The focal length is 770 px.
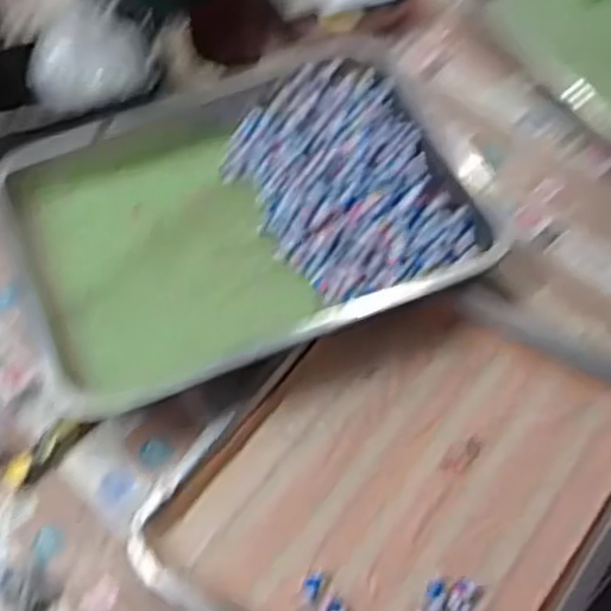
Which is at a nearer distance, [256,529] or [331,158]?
[256,529]

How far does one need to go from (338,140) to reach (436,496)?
11.57 inches

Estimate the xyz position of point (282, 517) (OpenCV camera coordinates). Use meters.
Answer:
(-0.016, 0.145, 0.512)

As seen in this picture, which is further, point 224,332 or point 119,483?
point 224,332

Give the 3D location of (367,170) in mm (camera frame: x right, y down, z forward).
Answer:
(48, -103, 628)

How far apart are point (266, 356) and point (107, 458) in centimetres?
13.8

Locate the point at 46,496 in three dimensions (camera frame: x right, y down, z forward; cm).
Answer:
(-17.8, 13.1, 51.0)

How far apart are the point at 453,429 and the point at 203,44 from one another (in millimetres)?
416

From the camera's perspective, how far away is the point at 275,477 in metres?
0.53

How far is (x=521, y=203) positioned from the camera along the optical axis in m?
0.65

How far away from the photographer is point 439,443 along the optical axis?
54.5 cm

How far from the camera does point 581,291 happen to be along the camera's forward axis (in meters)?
0.59

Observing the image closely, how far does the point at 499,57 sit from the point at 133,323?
16.57 inches

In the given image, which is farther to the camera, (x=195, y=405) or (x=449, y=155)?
(x=449, y=155)

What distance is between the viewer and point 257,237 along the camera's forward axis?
0.62 m

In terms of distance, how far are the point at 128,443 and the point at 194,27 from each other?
394 millimetres

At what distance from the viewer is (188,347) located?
0.58 m

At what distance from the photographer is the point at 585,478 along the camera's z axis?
51.3cm

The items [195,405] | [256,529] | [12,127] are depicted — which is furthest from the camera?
[12,127]

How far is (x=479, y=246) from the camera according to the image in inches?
23.16

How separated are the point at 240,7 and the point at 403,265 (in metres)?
0.28

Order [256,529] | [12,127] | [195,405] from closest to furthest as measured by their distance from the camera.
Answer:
[256,529], [195,405], [12,127]

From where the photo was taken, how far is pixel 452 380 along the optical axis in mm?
572
